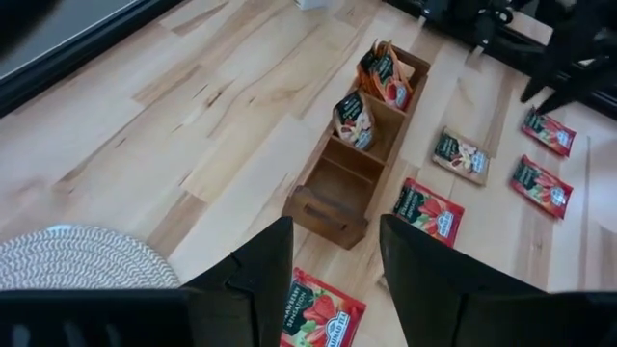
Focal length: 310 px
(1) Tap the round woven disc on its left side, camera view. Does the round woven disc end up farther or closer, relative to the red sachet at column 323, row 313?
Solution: closer
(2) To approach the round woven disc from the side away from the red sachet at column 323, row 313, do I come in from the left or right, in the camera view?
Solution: left
